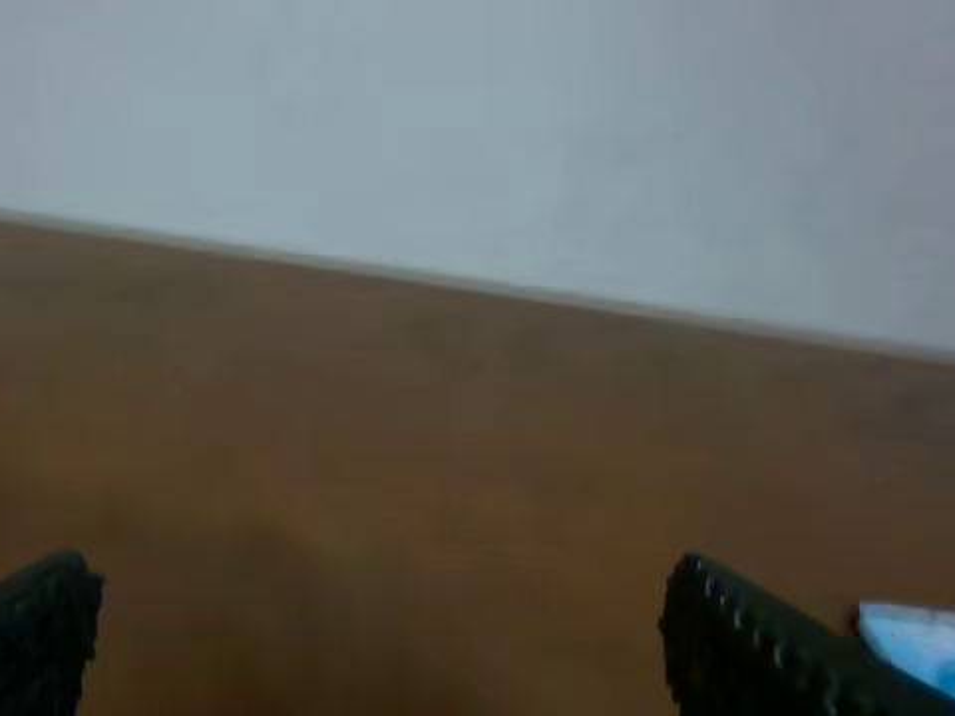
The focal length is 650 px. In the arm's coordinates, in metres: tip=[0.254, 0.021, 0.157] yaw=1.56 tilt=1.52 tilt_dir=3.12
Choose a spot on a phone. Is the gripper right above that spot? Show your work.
Phone: pixel (950, 647)
Spot straight below the gripper: below the image
Gap right in the image ≈ 0.281 m
Gap up in the image ≈ 0.127 m
Image right, in the arm's axes = (cos(yaw), sin(yaw)) = (cos(1.56), sin(1.56)) = (0.011, 1.000)
Image up, in the arm's axes = (-sin(yaw), cos(yaw)) = (-1.000, 0.011)
Move = gap right × image right + gap up × image up = 0.281 × (0.011, 1.000) + 0.127 × (-1.000, 0.011) = (-0.124, 0.282) m
Goal = tip + move = (0.254, 0.021) + (-0.124, 0.282) = (0.130, 0.303) m
Distance to move = √((-0.124)² + 0.282²) = 0.308 m
Lined up (within 0.02 m)? 0.308 ≥ 0.02, so no
